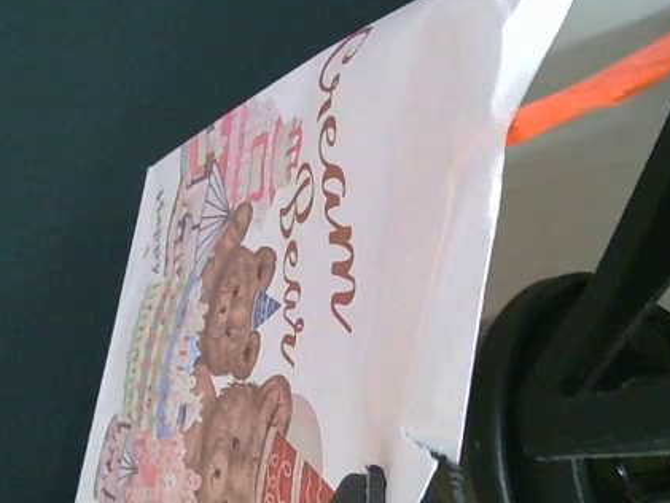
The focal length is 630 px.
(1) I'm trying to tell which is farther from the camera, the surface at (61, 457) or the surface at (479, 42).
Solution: The surface at (61, 457) is farther.
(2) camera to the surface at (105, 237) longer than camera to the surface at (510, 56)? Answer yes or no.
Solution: yes
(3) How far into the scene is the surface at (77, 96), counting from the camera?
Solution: Estimated at 435 mm.
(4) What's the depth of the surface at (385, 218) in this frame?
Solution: About 113 mm.
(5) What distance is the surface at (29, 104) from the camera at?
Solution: Close to 433 mm.
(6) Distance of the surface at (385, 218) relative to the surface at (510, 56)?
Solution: About 34 mm apart.
